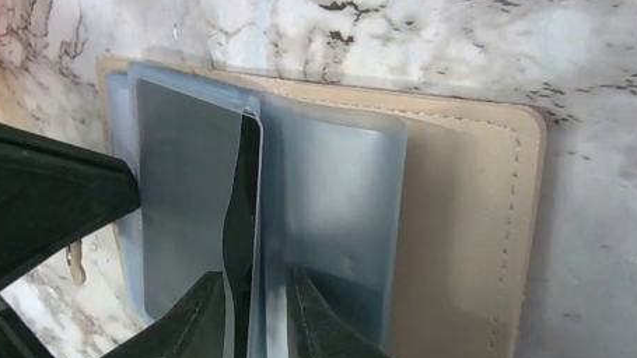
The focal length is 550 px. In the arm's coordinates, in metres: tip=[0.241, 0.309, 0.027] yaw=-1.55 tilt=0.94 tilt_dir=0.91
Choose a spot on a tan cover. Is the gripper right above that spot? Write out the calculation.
Tan cover: at (473, 151)
Going straight down, the gripper lands at: (277, 273)
Gap right in the image ≈ 0.053 m
Gap up in the image ≈ 0.043 m
Image right, in the arm's axes = (cos(yaw), sin(yaw)) = (cos(-1.55), sin(-1.55)) = (0.021, -1.000)
Image up, in the arm's axes = (-sin(yaw), cos(yaw)) = (1.000, 0.021)
Move = gap right * image right + gap up * image up = 0.053 * (0.021, -1.000) + 0.043 * (1.000, 0.021) = (0.044, -0.052) m
Target = tip + move = (0.241, 0.309) + (0.044, -0.052) = (0.285, 0.257) m
Length of the move = sqrt(0.044^2 + (-0.052)^2) = 0.068 m
Lined up (within 0.02 m)? 0.068 >= 0.02, so no
